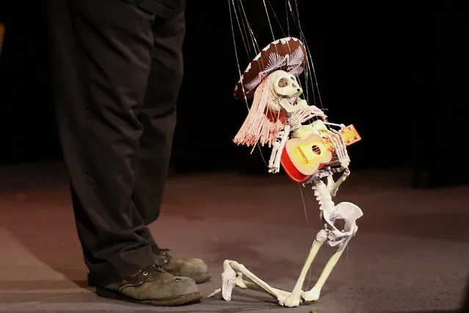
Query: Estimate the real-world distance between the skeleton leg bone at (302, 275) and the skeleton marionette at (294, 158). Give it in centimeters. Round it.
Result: They're about 33 centimeters apart.
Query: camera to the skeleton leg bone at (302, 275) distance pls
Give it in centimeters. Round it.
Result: The depth is 258 centimeters.
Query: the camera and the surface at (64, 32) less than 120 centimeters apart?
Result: nope
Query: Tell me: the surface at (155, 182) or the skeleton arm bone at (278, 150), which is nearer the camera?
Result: That's the skeleton arm bone at (278, 150).
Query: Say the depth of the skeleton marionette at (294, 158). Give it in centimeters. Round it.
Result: 252 centimeters or so.
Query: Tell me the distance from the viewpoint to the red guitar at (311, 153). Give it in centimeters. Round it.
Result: Close to 253 centimeters.
